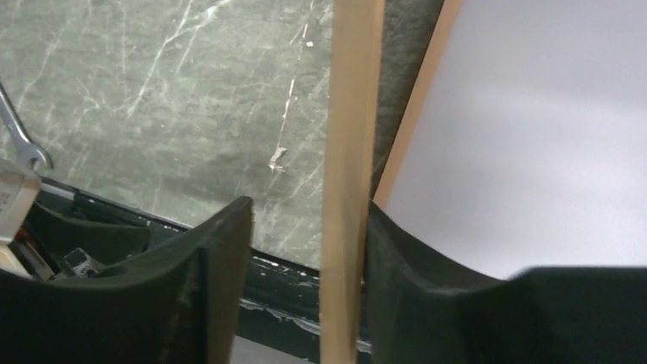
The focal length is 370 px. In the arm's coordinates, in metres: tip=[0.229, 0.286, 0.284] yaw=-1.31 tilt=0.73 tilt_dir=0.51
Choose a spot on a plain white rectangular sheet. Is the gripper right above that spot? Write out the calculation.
Plain white rectangular sheet: at (533, 185)
Going straight down, the gripper lands at: (368, 134)
Error right in the picture ≈ 0.175 m
Error up in the picture ≈ -0.052 m
Picture right, in the arm's axes = (cos(yaw), sin(yaw)) = (cos(-1.31), sin(-1.31)) = (0.258, -0.966)
Picture up, in the arm's axes = (-sin(yaw), cos(yaw)) = (0.966, 0.258)
Move = error right · picture right + error up · picture up = 0.175 · (0.258, -0.966) + (-0.052) · (0.966, 0.258) = (-0.005, -0.182) m
Goal = tip + move = (0.229, 0.286) + (-0.005, -0.182) = (0.224, 0.104) m
Length of the move = √((-0.005)² + (-0.182)²) = 0.182 m
Lined up (within 0.02 m)? 0.182 ≥ 0.02, so no
